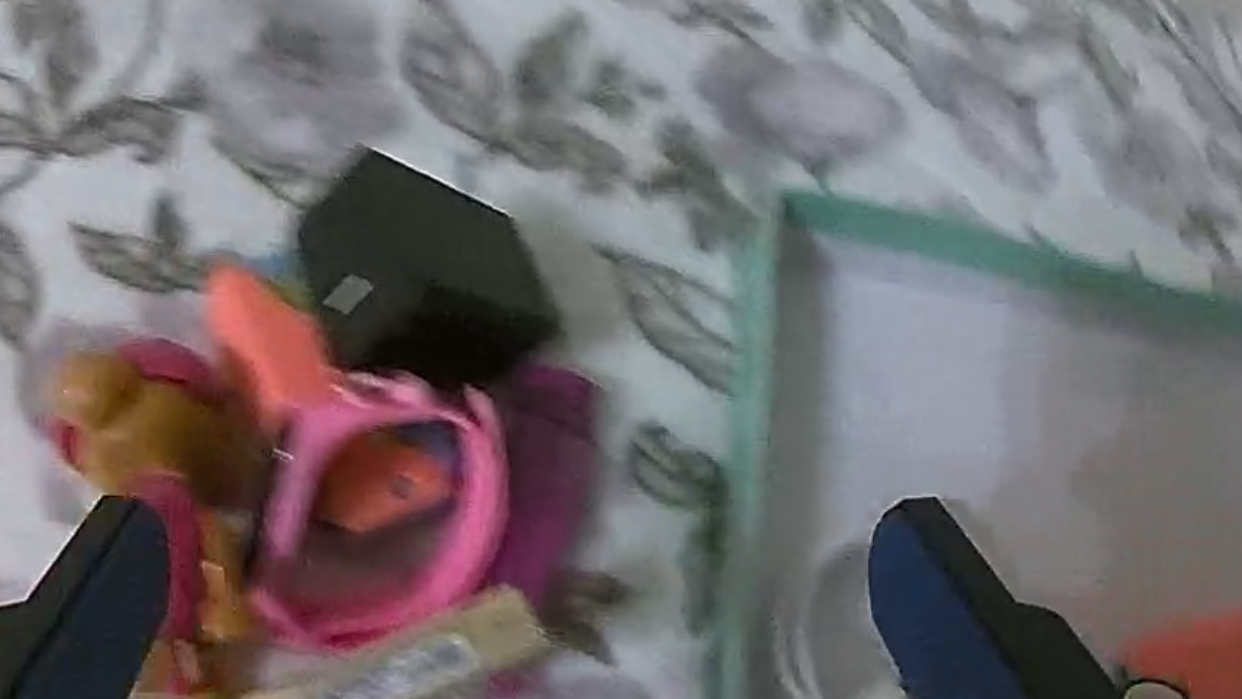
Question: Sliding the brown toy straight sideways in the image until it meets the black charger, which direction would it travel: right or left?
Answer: Right

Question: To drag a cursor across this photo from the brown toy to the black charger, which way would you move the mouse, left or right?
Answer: Right

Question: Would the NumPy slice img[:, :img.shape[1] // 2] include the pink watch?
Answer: Yes

